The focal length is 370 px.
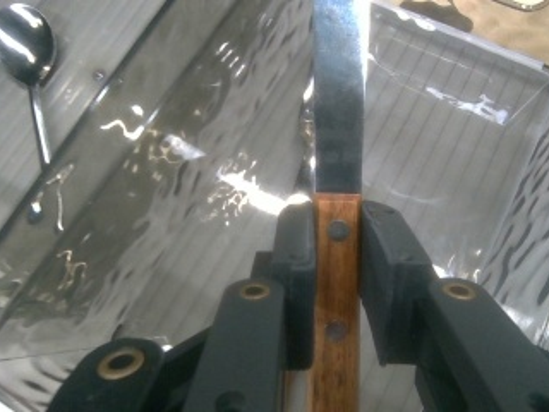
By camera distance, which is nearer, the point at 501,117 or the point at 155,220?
the point at 155,220

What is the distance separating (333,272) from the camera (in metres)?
0.086

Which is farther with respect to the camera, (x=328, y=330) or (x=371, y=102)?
(x=371, y=102)

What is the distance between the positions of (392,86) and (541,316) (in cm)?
15.2

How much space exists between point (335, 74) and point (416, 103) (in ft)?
0.494

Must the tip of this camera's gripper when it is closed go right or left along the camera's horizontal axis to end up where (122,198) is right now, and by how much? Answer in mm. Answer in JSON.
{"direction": "left", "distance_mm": 76}

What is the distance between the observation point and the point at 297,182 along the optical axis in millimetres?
208

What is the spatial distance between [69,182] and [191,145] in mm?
52

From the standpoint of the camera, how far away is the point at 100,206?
0.457ft

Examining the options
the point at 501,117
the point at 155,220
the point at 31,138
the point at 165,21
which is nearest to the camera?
the point at 165,21

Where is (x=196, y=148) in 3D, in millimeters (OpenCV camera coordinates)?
(-37, -27, 180)

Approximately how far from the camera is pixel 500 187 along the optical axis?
0.193 m

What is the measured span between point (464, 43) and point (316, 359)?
0.221 meters

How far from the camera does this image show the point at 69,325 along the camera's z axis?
154mm

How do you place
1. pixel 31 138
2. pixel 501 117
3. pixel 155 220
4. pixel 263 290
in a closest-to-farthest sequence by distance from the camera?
pixel 263 290 < pixel 155 220 < pixel 501 117 < pixel 31 138

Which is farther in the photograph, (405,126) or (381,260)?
(405,126)

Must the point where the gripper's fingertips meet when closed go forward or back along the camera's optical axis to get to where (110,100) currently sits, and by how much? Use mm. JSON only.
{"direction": "forward", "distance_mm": 39}

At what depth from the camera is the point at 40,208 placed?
0.470 feet

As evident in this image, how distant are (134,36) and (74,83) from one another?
48 millimetres

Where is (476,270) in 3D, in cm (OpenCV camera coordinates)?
(10.3, 3.3, 18.3)

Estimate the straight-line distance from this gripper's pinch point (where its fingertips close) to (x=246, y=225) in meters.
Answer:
0.098

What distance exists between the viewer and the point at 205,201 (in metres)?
0.210

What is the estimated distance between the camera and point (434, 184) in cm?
19.9

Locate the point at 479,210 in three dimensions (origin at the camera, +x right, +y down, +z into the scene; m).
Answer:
(0.110, 0.002, 0.191)

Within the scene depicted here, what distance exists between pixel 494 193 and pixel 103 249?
0.192 m

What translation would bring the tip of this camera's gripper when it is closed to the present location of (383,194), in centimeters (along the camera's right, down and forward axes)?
(4.2, -1.3, 8.9)

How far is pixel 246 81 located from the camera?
0.633 feet
